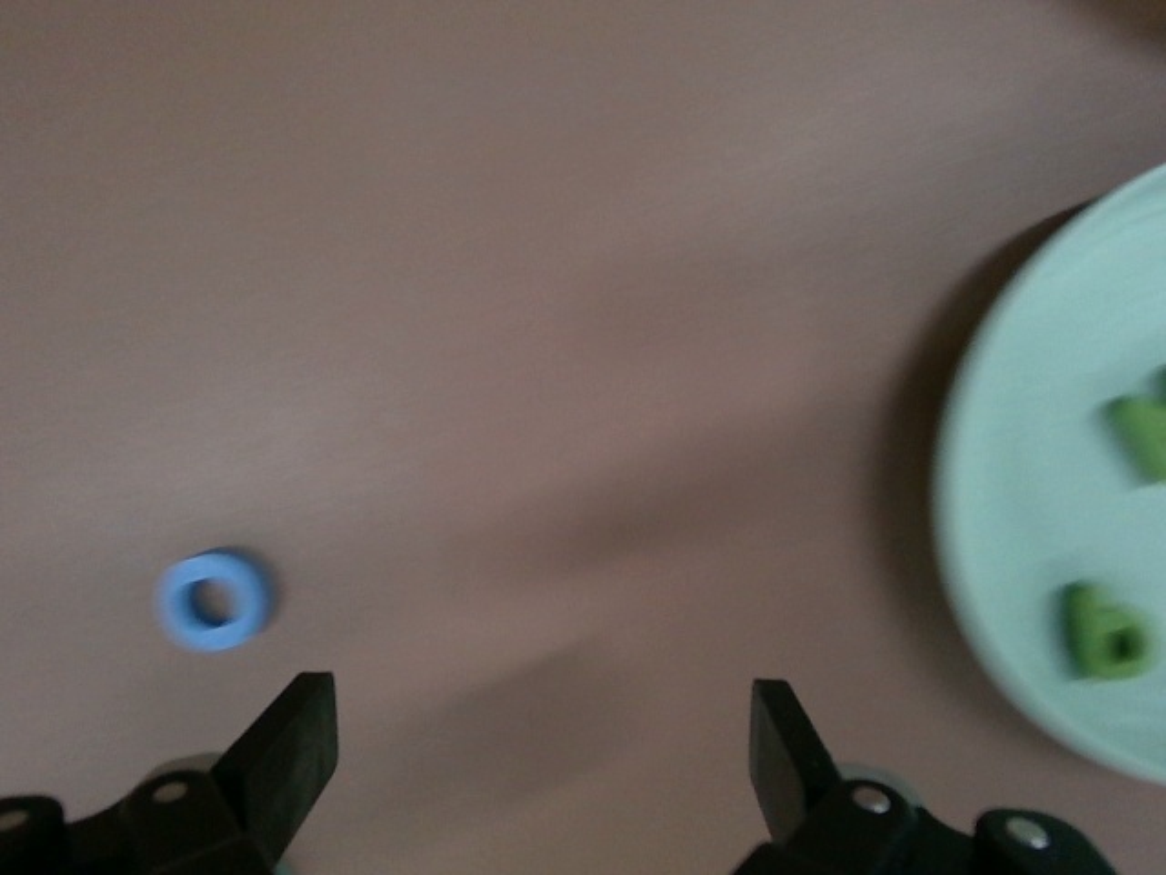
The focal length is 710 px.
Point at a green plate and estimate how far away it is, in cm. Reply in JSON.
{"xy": [1046, 502], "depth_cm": 23.1}
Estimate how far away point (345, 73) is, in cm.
21.9
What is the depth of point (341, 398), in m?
0.231
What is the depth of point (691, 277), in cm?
22.8
